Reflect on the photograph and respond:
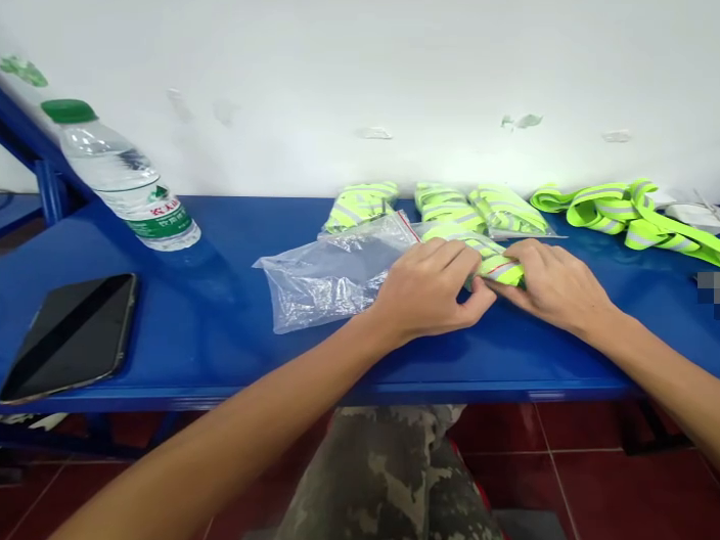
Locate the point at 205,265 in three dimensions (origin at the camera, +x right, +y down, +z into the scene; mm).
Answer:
(-223, -14, 536)

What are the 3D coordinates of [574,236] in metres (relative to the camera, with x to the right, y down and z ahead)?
(0.347, -0.071, 0.461)

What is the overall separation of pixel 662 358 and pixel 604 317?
0.187 feet

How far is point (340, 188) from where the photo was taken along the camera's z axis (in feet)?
1.807

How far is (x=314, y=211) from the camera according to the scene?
60.6cm

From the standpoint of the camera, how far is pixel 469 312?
0.893 ft

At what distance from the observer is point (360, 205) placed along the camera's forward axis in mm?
451

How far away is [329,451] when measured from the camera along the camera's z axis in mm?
403

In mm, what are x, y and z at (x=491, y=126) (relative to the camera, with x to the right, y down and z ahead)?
(221, -324, 482)

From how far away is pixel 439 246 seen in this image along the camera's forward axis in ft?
0.919

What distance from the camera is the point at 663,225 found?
373 mm

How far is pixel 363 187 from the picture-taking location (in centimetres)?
49.4

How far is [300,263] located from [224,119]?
0.319 metres

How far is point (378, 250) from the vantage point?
1.204 feet
